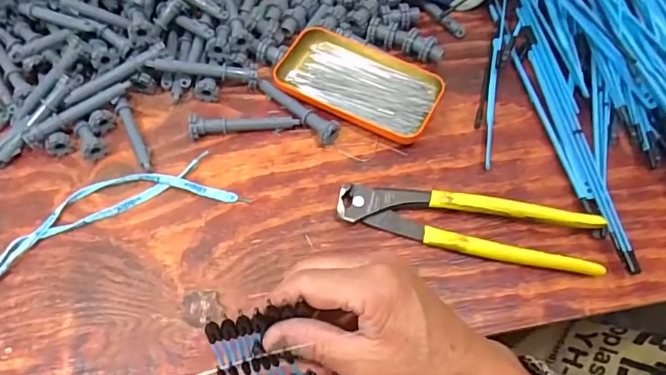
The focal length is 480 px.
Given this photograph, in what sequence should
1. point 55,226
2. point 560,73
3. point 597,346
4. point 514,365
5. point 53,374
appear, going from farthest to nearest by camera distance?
point 597,346, point 560,73, point 55,226, point 53,374, point 514,365

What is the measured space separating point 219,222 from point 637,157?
362 millimetres

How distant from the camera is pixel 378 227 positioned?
38.7 centimetres

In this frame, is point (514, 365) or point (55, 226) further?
point (55, 226)

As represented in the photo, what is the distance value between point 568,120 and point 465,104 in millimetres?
88

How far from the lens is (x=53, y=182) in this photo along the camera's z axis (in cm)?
41.1

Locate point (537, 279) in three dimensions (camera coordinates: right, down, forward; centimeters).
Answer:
(15.8, 7.1, 37.3)

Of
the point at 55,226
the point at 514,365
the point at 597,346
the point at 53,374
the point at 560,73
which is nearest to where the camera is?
the point at 514,365

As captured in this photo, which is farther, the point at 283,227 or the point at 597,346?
the point at 597,346

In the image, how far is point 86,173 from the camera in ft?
1.354

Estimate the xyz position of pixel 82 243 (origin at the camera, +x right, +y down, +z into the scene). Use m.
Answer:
(-0.200, 0.045, 0.385)

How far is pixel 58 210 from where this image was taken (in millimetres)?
394

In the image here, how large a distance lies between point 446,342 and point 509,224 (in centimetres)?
16.1

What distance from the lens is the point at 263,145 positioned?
42.5 centimetres

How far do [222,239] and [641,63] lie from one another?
38.4 cm

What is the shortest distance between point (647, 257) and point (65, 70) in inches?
20.20

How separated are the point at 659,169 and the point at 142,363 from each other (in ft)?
1.487

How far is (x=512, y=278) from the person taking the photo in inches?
14.70

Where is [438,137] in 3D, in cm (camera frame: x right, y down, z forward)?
(9.4, -4.5, 43.0)

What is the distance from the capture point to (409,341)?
0.256 m

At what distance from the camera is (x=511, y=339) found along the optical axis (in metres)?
0.880

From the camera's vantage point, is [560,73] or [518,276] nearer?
[518,276]

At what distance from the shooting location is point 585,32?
0.438m
